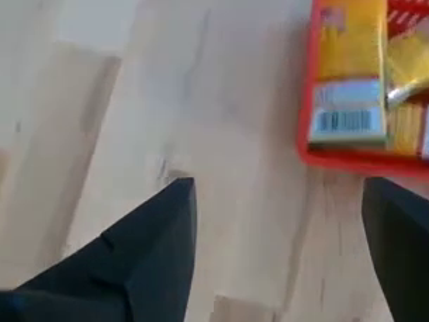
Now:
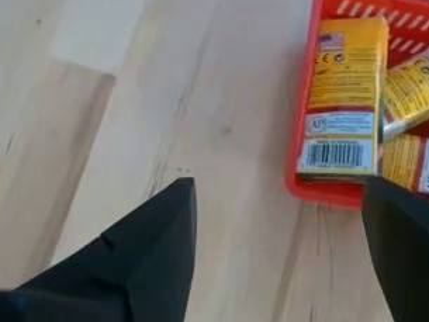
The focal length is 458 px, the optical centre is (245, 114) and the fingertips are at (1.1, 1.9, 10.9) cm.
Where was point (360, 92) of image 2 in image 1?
[364, 62]
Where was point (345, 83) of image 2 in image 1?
[349, 54]
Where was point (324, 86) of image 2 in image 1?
[329, 58]
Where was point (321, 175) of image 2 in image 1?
[332, 141]
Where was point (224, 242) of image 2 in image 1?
[236, 215]
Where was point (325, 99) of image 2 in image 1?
[331, 70]
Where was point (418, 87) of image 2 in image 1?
[418, 56]
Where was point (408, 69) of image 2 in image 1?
[408, 39]
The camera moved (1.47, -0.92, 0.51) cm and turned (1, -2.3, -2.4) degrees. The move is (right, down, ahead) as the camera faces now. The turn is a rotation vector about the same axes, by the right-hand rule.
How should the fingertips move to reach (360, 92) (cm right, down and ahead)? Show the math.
Match in image 1: (364, 62)
Lens distortion: small
With the camera's turn undone = (364, 62) rotated by (-1, 2.3, 2.4) degrees = (386, 75)
Disparity in x = 386 − 360 = 26 px
Pixels from centre = 386 − 245 = 141 px
Depth = (focal length × move right − pixels from centre × move ahead) / disparity = (458 × 1.47 − 141 × 0.51) / 26 = (673.26 − 71.91) / 26 = 601.35 / 26 = 23.1 cm
Right of the camera = (x − centre x) × depth / focal length = (360 − 245) × 23.1 / 458 = 5.8 cm
Down from the camera = (y − centre y) × depth / focal length = (92 − 114) × 23.1 / 458 = -1.1 cm
Offset = (right, down, depth) − fingertips = (5.8, -1.1, 23.1) − (1.1, 1.9, 10.9) = (4.7, -3.0, 12.2) cm
Between the fingers? no
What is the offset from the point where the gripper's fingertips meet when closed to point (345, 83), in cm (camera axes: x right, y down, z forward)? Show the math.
Match in image 1: (349, 54)
Lens distortion: small
With the camera's turn undone = (349, 54) rotated by (-1, 2.3, 2.4) degrees = (371, 66)
Disparity in x = 371 − 345 = 26 px
Pixels from centre = 371 − 245 = 126 px
Depth = (focal length × move right − pixels from centre × move ahead) / disparity = (458 × 1.47 − 126 × 0.51) / 26 = (673.26 − 64.26) / 26 = 609 / 26 = 23.4 cm
Right of the camera = (x − centre x) × depth / focal length = (345 − 245) × 23.4 / 458 = 5.1 cm
Down from the camera = (y − centre y) × depth / focal length = (83 − 114) × 23.4 / 458 = -1.6 cm
Offset = (right, down, depth) − fingertips = (5.1, -1.6, 23.4) − (1.1, 1.9, 10.9) = (4.0, -3.5, 12.5) cm
Between the fingers? no
